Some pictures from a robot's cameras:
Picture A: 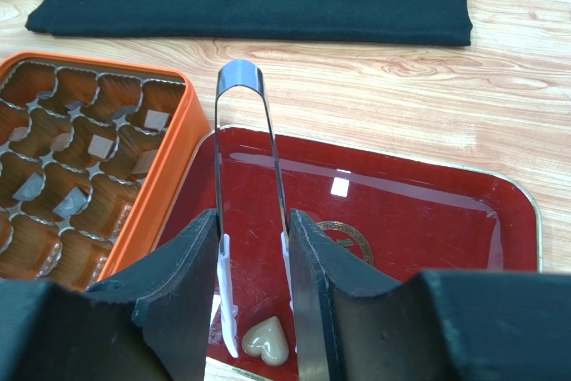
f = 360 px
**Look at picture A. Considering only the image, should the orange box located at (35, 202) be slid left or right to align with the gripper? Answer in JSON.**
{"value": "right"}

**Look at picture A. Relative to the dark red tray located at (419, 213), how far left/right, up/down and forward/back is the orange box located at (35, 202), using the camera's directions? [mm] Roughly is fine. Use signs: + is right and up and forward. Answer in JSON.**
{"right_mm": -275, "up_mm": 8, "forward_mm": 3}

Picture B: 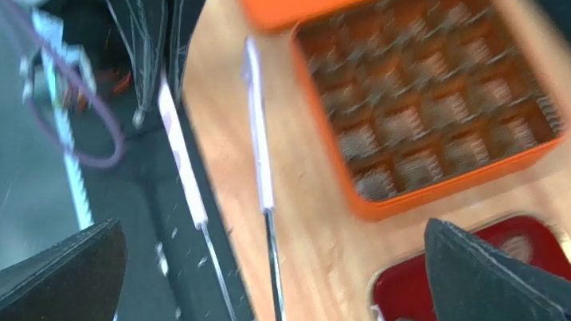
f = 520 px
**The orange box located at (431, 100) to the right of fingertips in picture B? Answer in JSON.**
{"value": true}

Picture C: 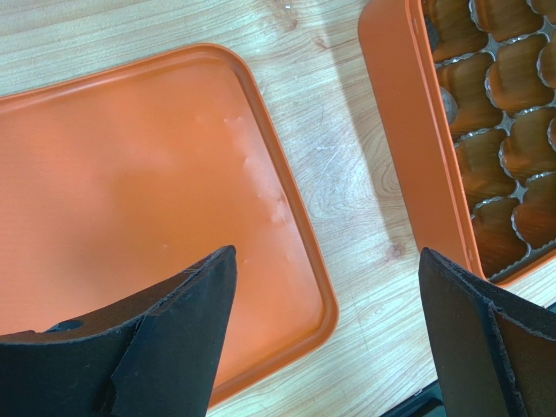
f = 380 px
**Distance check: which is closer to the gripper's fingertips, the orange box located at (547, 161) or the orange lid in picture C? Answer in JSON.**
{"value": "orange lid"}

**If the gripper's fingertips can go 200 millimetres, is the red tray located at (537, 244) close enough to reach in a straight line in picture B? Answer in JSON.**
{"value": false}

